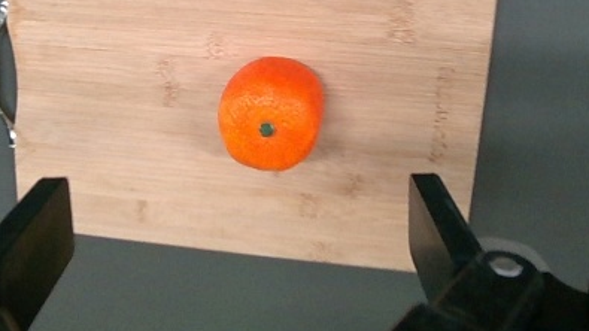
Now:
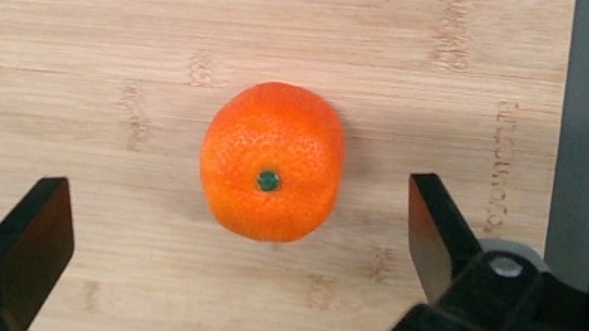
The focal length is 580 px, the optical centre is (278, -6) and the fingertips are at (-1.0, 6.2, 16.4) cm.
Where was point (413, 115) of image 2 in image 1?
[376, 78]
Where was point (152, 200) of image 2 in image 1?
[184, 142]
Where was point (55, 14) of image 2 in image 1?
[105, 7]
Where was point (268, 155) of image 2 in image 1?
[266, 112]
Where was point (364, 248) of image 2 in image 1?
[341, 174]
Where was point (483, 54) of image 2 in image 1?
[427, 32]
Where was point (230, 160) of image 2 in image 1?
[239, 115]
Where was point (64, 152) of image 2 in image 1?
[117, 109]
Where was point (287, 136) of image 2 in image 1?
[279, 98]
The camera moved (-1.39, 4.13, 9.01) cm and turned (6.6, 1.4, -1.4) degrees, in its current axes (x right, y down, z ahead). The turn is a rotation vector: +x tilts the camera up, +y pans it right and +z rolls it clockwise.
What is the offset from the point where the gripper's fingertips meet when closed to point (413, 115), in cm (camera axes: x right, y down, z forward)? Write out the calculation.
Same point in image 1: (376, 78)
Lens distortion: small
Without the rotation = (376, 78) rotated by (-6.6, -1.4, 1.4) degrees = (361, 149)
Disparity in x = 361 - 413 = -52 px
Pixels from centre = 361 - 278 = 83 px
Depth = (focal length * move right - pixels from centre * move ahead) / disparity = (580 * (-1.39) - 83 * 9.01) / (-52) = (-806.2 - 747.83) / (-52) = -1554.03 / (-52) = 29.9 cm
Right of the camera = (x - centre x) * depth / focal length = (413 - 278) * 29.9 / 580 = 7.0 cm
Down from the camera = (y - centre y) * depth / focal length = (115 - (-6)) * 29.9 / 580 = 6.2 cm
Offset = (right, down, depth) - fingertips = (7.0, 6.2, 29.9) - (-1.0, 6.2, 16.4) = (8.0, 0.0, 13.5) cm
Is that point where the fingertips would close? no
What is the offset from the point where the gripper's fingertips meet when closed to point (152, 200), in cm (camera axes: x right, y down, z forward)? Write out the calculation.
Same point in image 1: (184, 142)
Lens distortion: small
Without the rotation = (184, 142) rotated by (-6.6, -1.4, 1.4) degrees = (161, 214)
Disparity in y = 214 - 200 = 14 px
Pixels from centre = 214 - (-6) = 220 px
Depth = (focal length * move down - pixels from centre * move ahead) / disparity = (580 * 4.13 - 220 * 9.01) / 14 = (2395.4 - 1982.2) / 14 = 413.2 / 14 = 29.5 cm
Right of the camera = (x - centre x) * depth / focal length = (152 - 278) * 29.5 / 580 = -6.4 cm
Down from the camera = (y - centre y) * depth / focal length = (200 - (-6)) * 29.5 / 580 = 10.5 cm
Offset = (right, down, depth) - fingertips = (-6.4, 10.5, 29.5) - (-1.0, 6.2, 16.4) = (-5.4, 4.3, 13.1) cm
Is that point where the fingertips would close? no
